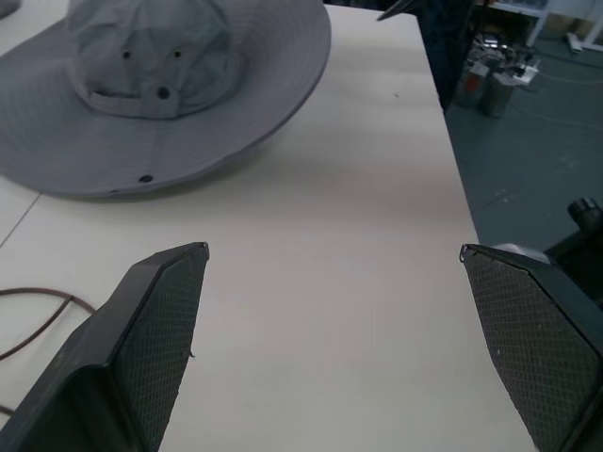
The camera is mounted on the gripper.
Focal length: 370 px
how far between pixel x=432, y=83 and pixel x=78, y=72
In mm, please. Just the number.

414

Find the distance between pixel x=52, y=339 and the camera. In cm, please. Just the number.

23

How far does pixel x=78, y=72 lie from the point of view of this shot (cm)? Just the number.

33

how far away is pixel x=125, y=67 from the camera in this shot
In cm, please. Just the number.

32

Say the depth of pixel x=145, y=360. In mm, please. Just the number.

64

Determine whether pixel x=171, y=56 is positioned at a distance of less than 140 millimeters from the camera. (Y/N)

N

